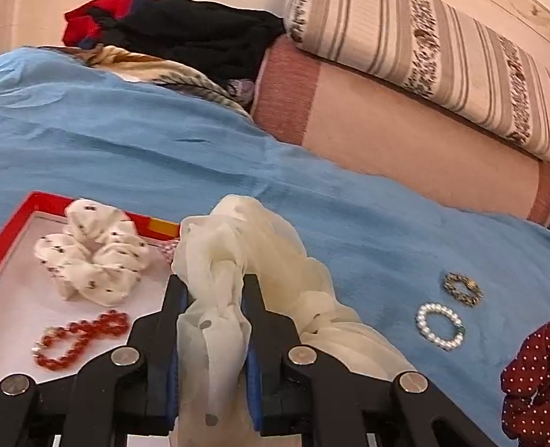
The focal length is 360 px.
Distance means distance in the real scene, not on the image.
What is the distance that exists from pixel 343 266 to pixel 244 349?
0.318 meters

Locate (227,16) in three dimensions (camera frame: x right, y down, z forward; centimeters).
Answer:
(-9.3, -46.2, 71.6)

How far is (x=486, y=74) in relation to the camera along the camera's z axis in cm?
63.6

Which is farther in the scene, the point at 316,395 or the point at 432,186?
the point at 432,186

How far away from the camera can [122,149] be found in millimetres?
425

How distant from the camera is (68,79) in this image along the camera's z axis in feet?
1.684

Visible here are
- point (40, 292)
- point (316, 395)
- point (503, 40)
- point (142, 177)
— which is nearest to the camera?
point (316, 395)

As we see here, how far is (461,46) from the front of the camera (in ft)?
2.094

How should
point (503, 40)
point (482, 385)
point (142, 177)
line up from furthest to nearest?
1. point (503, 40)
2. point (142, 177)
3. point (482, 385)

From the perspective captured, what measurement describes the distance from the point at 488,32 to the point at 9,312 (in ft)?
3.347

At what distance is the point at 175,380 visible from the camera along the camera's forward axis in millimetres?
78

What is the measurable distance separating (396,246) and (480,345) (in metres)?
0.178

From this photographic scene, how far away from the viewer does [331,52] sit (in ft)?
1.982

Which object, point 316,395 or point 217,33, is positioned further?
point 217,33

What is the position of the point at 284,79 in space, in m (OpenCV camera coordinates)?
(0.024, -0.275, 0.662)

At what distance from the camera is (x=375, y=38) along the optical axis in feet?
1.894

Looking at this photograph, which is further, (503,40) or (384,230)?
(503,40)

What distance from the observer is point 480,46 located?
25.93 inches

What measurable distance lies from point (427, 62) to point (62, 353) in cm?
70.0

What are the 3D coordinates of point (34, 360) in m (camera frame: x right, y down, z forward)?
(-0.148, 0.092, 0.182)

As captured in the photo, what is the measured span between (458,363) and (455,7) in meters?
0.886

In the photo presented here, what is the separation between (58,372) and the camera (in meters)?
0.187

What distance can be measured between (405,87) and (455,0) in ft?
1.430
